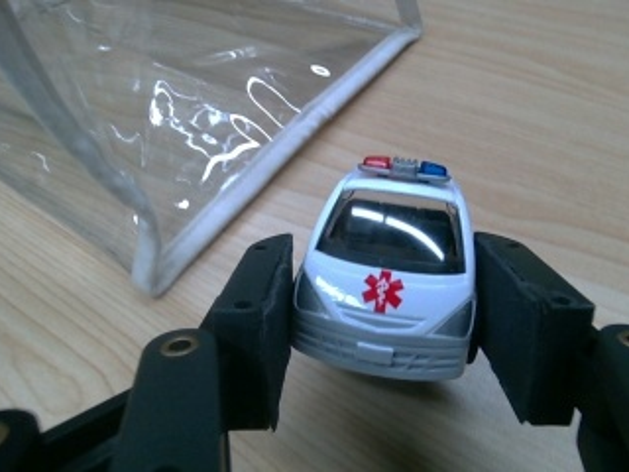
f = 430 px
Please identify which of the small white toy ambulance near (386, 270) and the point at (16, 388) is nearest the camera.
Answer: The small white toy ambulance near (386, 270)
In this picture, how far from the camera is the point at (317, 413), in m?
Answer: 0.119 metres
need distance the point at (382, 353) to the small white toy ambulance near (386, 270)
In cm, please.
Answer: 1.5 centimetres
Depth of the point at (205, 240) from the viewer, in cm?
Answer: 15.7 centimetres
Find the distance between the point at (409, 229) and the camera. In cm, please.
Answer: 8.4 centimetres
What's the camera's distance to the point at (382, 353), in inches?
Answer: 3.0 inches
